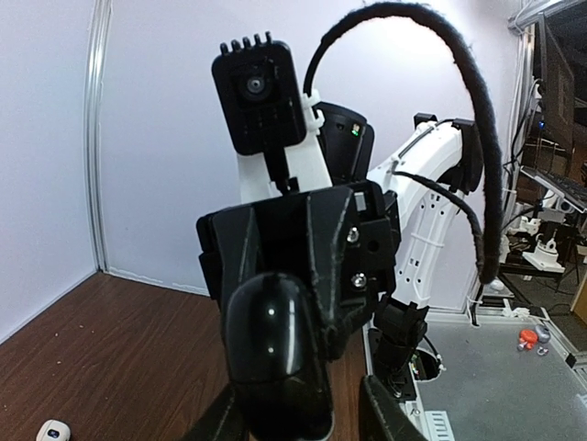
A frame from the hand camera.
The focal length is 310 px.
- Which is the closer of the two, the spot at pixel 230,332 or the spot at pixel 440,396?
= spot at pixel 230,332
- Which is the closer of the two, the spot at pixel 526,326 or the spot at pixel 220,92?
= spot at pixel 220,92
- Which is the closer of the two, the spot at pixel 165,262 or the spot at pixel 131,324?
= spot at pixel 131,324
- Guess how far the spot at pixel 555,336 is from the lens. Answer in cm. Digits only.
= 58.3
